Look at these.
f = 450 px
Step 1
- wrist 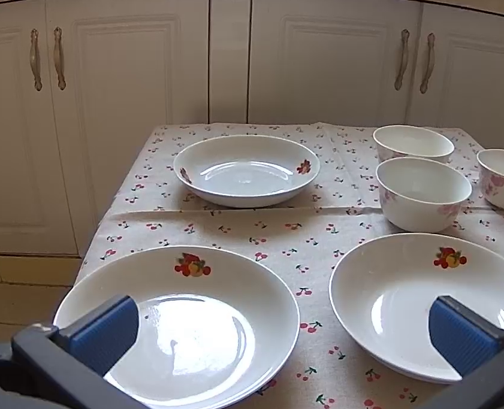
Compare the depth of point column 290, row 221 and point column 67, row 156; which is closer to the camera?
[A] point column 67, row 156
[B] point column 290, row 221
B

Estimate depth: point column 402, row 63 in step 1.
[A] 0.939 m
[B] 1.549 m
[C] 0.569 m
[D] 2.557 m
A

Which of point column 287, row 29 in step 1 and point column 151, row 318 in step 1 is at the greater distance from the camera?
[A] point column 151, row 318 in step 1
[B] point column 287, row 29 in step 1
B

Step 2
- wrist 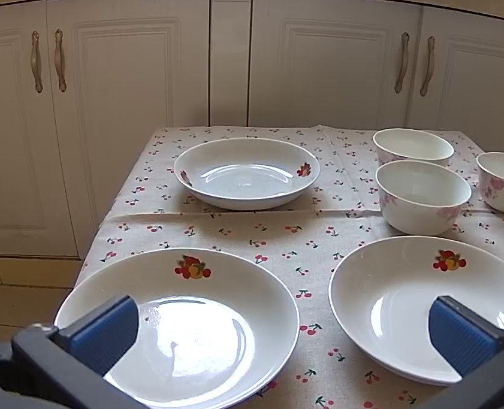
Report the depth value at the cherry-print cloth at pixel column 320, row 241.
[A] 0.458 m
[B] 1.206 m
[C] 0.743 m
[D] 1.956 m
A

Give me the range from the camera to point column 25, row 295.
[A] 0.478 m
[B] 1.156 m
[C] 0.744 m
B

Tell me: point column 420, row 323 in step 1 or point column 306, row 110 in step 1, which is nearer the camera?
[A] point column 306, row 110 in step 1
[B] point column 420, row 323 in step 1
B

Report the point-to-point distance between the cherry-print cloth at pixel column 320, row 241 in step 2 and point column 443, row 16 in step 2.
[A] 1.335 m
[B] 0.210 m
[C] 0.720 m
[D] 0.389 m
C

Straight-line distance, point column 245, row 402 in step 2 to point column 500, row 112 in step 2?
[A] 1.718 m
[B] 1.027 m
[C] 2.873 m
B

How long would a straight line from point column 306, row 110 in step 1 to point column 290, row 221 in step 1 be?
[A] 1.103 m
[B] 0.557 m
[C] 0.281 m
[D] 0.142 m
B

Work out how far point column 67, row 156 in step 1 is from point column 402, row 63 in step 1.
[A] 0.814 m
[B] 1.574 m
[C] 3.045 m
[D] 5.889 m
A

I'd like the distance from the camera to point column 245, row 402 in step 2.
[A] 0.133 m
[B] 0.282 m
B

